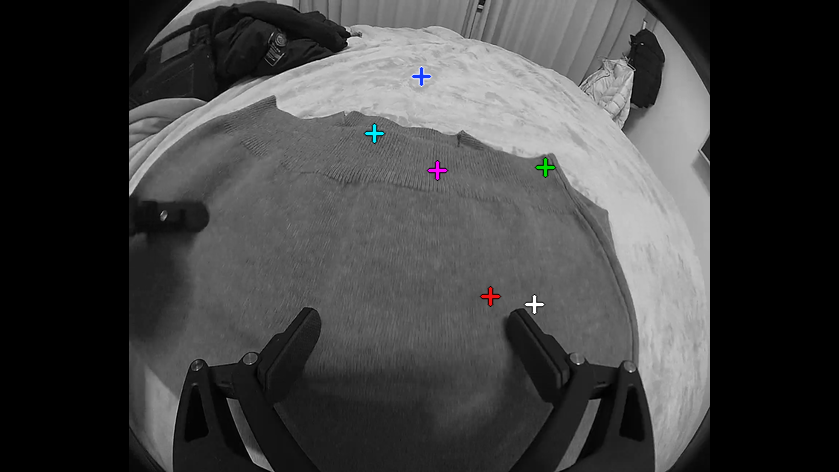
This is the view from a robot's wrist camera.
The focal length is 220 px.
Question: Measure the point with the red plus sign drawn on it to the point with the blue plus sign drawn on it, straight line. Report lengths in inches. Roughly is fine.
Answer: Close to 15 inches.

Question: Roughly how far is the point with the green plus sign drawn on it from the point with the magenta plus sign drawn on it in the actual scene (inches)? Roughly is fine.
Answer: About 5 inches apart.

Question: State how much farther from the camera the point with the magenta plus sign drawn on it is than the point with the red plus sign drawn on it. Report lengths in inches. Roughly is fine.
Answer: 2 inches.

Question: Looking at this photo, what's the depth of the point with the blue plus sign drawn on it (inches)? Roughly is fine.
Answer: About 12 inches from the camera.

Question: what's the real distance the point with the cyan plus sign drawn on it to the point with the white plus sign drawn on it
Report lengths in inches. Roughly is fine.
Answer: Straight line: 8 inches.

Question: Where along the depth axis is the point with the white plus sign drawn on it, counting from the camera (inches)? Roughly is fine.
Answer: Roughly 5 inches.

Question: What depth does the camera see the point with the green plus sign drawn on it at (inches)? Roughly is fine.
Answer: That's 7 inches.

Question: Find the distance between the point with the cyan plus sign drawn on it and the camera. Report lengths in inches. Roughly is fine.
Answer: 7 inches from the camera.

